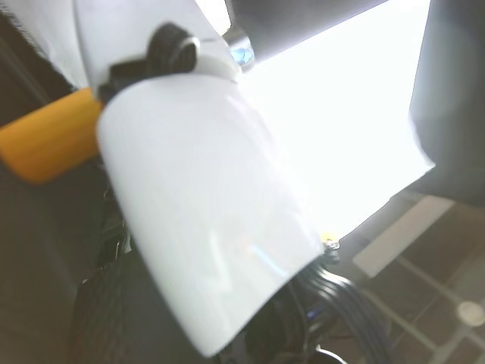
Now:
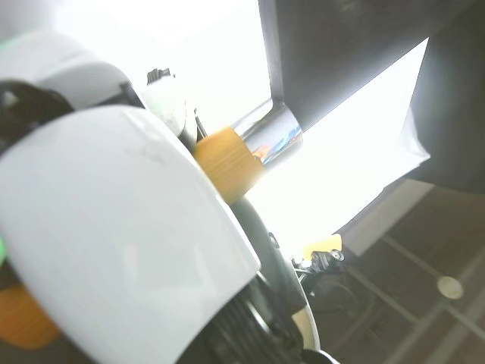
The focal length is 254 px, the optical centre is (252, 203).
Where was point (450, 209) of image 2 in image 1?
[467, 231]
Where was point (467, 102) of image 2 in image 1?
[468, 112]
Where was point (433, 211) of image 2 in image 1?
[449, 233]
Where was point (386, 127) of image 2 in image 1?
[387, 133]
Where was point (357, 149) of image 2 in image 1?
[359, 154]
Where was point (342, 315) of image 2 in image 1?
[355, 340]
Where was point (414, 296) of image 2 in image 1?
[433, 321]
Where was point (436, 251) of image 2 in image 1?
[454, 274]
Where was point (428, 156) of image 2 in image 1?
[433, 165]
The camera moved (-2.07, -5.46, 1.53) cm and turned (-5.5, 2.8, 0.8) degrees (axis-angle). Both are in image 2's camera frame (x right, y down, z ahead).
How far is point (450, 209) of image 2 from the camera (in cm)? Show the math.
Match in image 1: (467, 231)
Lens distortion: too large to triangulate
Depth ~ 242.1 cm
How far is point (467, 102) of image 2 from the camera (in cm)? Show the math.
Match in image 1: (468, 112)
Lens distortion: too large to triangulate
Depth ~ 67.5 cm
